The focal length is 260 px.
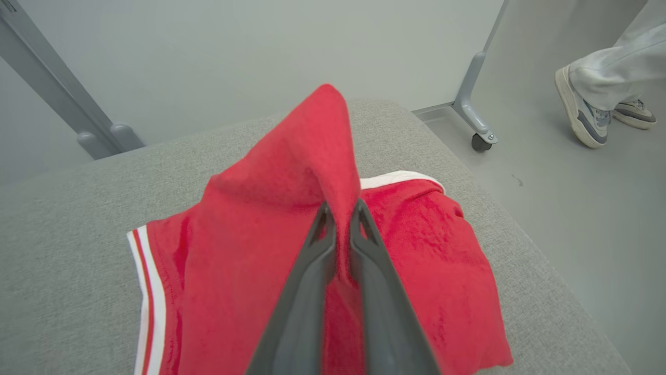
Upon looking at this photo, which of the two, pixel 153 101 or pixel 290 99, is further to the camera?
pixel 290 99

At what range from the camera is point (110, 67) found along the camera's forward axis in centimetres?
47.0

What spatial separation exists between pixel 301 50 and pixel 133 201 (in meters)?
0.463

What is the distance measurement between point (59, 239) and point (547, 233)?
3.057ft

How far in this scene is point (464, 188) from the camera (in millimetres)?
286

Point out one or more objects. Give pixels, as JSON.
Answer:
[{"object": "garment", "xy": [292, 171]}]

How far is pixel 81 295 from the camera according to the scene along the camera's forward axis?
20.7 cm

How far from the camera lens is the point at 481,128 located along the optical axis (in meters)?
0.862

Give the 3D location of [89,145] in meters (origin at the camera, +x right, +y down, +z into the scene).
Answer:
(-0.541, -0.088, 0.559)

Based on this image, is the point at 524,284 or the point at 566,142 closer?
the point at 524,284

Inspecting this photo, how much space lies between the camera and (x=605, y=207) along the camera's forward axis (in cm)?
72.2

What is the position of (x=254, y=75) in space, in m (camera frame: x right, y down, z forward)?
(-0.173, -0.247, 0.579)

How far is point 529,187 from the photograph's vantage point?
29.96 inches

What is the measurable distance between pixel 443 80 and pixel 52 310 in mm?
904

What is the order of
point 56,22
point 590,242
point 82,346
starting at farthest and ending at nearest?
point 590,242, point 56,22, point 82,346

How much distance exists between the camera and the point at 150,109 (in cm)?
55.4

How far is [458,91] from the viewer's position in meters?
0.800

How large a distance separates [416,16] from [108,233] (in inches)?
27.93
